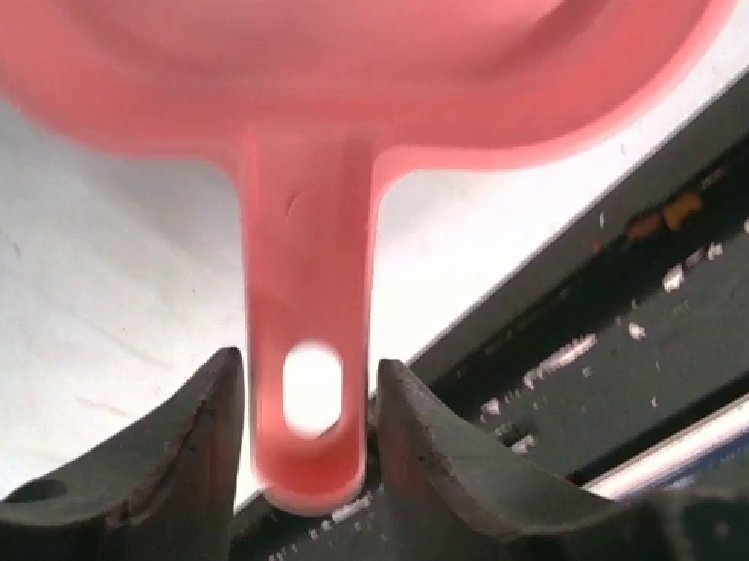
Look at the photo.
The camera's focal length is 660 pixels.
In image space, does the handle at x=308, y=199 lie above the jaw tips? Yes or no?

Yes.

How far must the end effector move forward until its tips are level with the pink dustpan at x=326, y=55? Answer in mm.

52 millimeters.

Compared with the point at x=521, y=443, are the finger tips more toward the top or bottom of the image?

Top.

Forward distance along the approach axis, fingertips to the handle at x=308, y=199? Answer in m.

0.014 meters.

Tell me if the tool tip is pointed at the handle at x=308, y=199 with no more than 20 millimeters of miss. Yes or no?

No.

